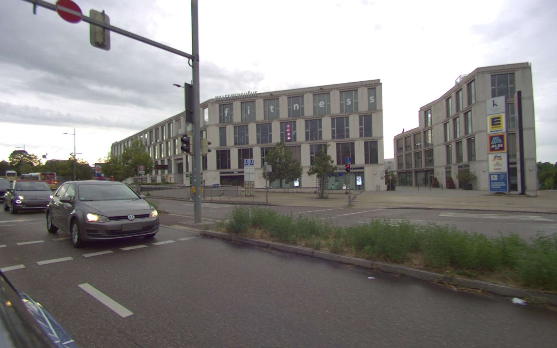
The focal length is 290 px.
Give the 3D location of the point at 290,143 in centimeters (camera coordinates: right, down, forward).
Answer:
(260, -476, 4730)

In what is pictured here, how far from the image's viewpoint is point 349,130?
55.0 meters

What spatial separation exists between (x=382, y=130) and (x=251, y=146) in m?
20.9

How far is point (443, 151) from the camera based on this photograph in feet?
171

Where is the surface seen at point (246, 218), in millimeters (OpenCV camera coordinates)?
(-1166, 1864, 12229)

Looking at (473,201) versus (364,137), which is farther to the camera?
(364,137)

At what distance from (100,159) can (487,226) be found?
43958mm

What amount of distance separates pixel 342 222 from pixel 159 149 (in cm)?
6770

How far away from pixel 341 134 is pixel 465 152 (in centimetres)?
2044

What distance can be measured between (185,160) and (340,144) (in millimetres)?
31850

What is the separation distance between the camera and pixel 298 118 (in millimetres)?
46908

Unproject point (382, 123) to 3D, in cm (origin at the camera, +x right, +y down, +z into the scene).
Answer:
(1610, -722, 4308)

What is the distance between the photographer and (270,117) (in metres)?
49.1

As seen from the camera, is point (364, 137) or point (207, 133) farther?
point (207, 133)

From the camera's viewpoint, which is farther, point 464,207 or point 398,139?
point 398,139

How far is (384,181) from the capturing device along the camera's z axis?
140ft

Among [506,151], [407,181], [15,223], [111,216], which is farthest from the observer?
[407,181]

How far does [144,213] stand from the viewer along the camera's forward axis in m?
7.25

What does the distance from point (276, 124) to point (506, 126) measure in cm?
3008

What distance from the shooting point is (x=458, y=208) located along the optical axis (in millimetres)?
16830

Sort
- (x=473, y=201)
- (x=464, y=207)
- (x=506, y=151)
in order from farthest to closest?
(x=506, y=151)
(x=473, y=201)
(x=464, y=207)

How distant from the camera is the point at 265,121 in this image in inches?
1909

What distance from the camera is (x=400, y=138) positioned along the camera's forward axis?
70.3 m
